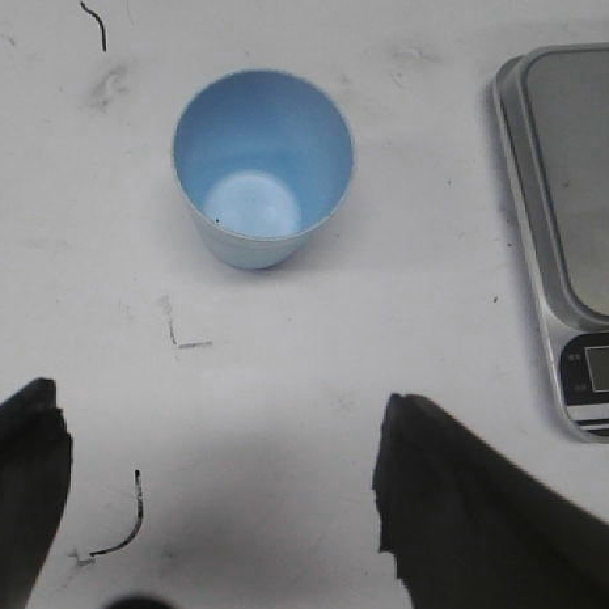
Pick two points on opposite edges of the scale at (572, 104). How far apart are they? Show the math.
Actual span ≈ 18.9 cm
Edge pixels: (573, 46), (573, 424)
Span in pixels = 424 − 46 = 378 px
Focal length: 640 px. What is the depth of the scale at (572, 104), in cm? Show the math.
Depth = focal length × actual span / span in pixels = 640 × 18.9 / 378 = 32.0 cm
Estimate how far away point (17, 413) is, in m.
0.101
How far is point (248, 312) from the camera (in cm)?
33.0
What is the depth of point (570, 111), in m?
0.320
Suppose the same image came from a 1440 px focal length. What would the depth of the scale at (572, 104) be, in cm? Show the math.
Depth = focal length × actual span / span in pixels = 1440 × 18.9 / 378 = 72.0 cm
